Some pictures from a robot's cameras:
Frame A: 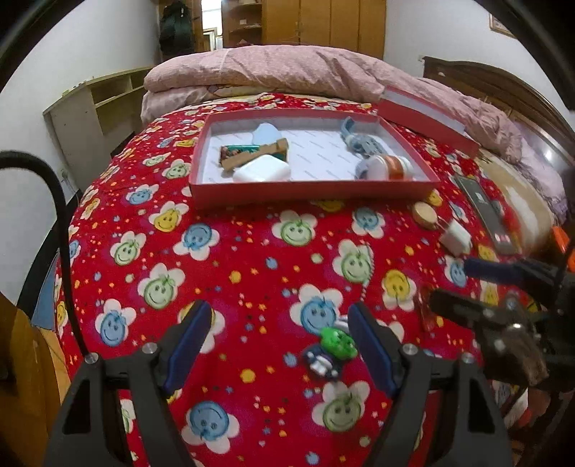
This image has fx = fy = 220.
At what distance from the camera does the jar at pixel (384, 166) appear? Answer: It's roughly 19.9 centimetres from the lens.
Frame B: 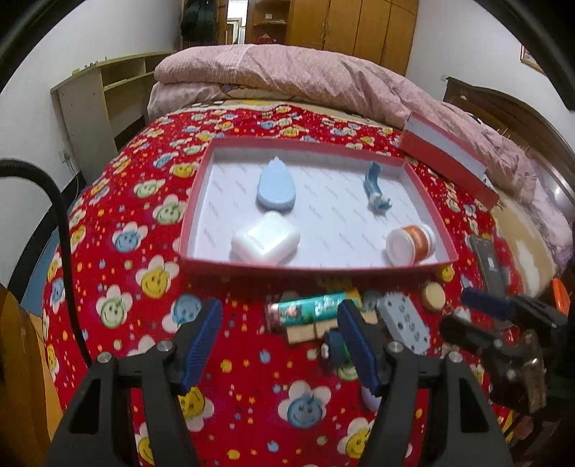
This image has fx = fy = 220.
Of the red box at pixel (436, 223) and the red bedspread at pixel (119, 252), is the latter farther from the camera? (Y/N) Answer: N
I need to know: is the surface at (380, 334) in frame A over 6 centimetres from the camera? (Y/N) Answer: Y
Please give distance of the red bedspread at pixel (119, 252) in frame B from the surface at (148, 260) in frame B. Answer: ~3.7 centimetres
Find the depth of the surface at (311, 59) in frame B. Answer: It's 56.2 centimetres away.
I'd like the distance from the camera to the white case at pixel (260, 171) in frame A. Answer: Depth: 20.6 centimetres.
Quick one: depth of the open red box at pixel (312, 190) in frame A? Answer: Depth: 19.8 centimetres.
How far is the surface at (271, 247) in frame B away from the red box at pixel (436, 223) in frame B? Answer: About 21.2 centimetres.
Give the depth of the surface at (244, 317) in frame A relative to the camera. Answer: Somewhere near 15.0 centimetres.
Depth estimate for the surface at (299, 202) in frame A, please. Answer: 21.1 centimetres.
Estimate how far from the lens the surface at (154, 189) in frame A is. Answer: It's about 22.1 centimetres away.
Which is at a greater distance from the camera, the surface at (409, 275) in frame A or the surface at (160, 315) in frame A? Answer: That would be the surface at (409, 275) in frame A.
